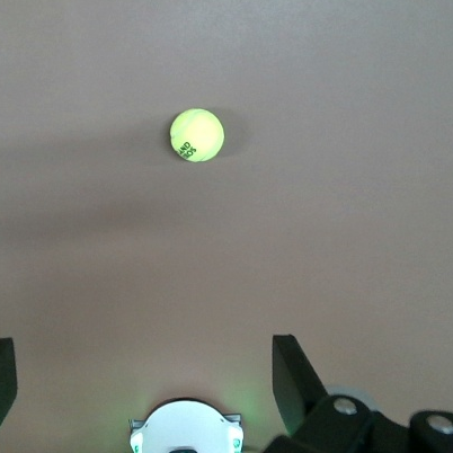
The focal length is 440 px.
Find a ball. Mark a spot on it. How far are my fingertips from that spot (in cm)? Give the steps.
Where the fingertips would meet: pixel (144, 343), depth ≈ 16.4 cm
Ball: pixel (196, 131), depth ≈ 53.4 cm
Ahead = object depth - fingertip depth = 53.4 - 16.4 = 37.0 cm
Right of the fingertips ≈ 4.0 cm
Down from the fingertips ≈ -12.5 cm
Total distance = √(ahead² + right² + down²) = √(37.0² + 4.0² + (-12.5)²) = 39.3 cm
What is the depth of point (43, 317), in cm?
67.8
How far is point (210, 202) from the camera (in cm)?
62.0
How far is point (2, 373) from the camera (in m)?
0.140
